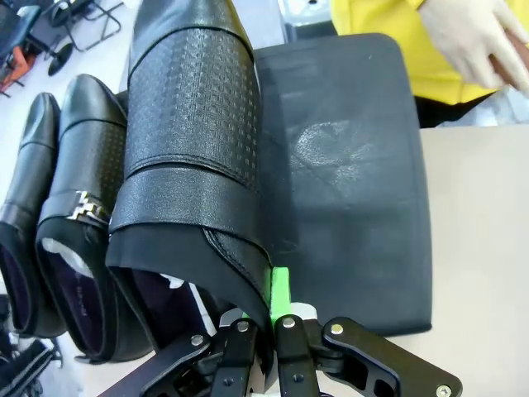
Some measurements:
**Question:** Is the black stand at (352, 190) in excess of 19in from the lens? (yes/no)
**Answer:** No

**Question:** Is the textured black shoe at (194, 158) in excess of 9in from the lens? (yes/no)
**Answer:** No

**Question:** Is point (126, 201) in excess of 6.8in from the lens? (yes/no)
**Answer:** No

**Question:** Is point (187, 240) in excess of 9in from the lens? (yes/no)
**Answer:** No

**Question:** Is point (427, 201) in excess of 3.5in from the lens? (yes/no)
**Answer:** Yes

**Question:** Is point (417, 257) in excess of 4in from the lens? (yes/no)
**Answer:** Yes

